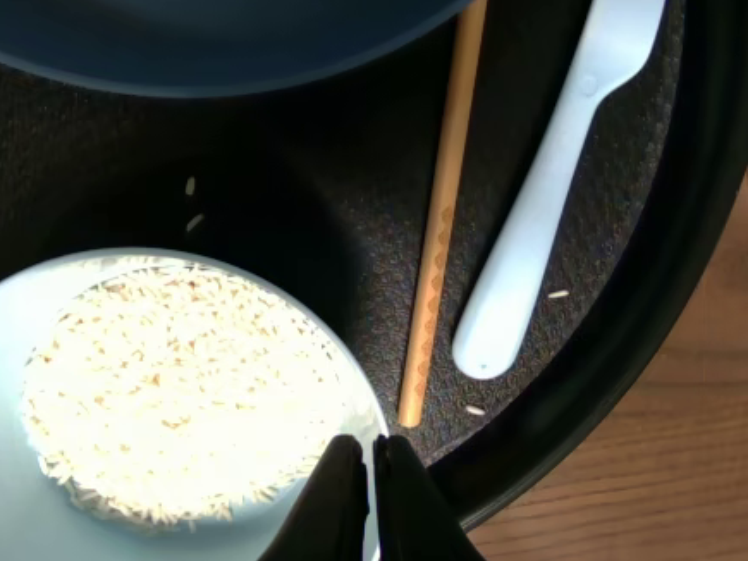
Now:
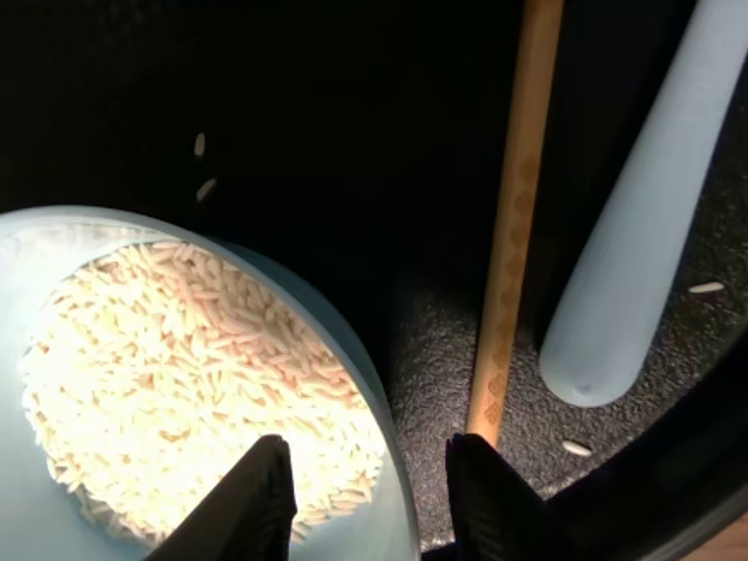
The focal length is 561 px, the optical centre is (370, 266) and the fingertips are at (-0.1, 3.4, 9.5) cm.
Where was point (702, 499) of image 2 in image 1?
[552, 439]
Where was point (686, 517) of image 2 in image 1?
[542, 453]
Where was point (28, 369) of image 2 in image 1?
[26, 377]
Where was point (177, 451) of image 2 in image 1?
[177, 436]
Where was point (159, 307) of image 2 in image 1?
[165, 319]
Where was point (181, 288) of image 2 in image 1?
[186, 304]
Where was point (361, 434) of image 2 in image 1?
[325, 410]
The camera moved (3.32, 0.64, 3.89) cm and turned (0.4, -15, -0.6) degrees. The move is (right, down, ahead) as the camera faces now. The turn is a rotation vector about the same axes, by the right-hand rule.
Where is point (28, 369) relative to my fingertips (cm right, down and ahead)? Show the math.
Match in image 1: (26, 377)
Lens distortion: small
Corrected for the turn = (26, 377) rotated by (-0.4, 15, 0.6) degrees = (202, 366)
Disparity in x = 202 - 28 = 174 px
Pixels from centre = 202 - 370 = -168 px
Depth = (focal length * move right - pixels from centre * move ahead) / disparity = (561 * 3.32 - (-168) * 3.89) / 174 = (1862.52 - (-653.52)) / 174 = 2516.04 / 174 = 14.5 cm
Right of the camera = (x - centre x) * depth / focal length = (28 - 370) * 14.5 / 561 = -8.8 cm
Down from the camera = (y - centre y) * depth / focal length = (369 - 266) * 14.5 / 561 = 2.7 cm
Offset = (right, down, depth) - fingertips = (-8.8, 2.7, 14.5) - (-0.1, 3.4, 9.5) = (-8.7, -0.7, 5.0) cm
Between the fingers? no
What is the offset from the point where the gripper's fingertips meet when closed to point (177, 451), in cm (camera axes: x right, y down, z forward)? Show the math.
Match in image 1: (177, 436)
Lens distortion: small
Corrected for the turn = (177, 436) rotated by (-0.4, 15, 0.6) degrees = (329, 430)
Disparity in x = 329 - 177 = 152 px
Pixels from centre = 329 - 370 = -41 px
Depth = (focal length * move right - pixels from centre * move ahead) / disparity = (561 * 3.32 - (-41) * 3.89) / 152 = (1862.52 - (-159.49)) / 152 = 2022.01 / 152 = 13.3 cm
Right of the camera = (x - centre x) * depth / focal length = (177 - 370) * 13.3 / 561 = -4.6 cm
Down from the camera = (y - centre y) * depth / focal length = (451 - 266) * 13.3 / 561 = 4.4 cm
Offset = (right, down, depth) - fingertips = (-4.6, 4.4, 13.3) - (-0.1, 3.4, 9.5) = (-4.5, 1.0, 3.8) cm
Between the fingers? no
